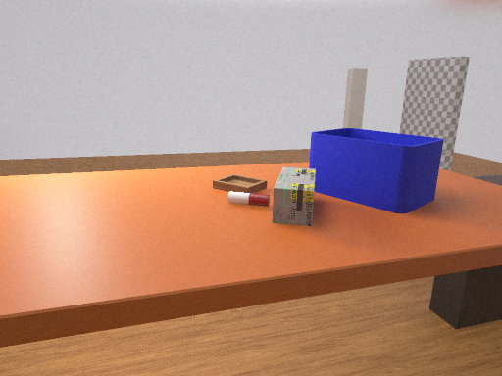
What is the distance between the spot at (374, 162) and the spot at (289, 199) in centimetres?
17 cm
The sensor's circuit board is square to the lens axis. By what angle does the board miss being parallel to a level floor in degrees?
74°
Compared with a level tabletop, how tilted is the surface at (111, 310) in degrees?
90°
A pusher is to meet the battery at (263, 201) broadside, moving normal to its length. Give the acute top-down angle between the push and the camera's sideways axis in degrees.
77°
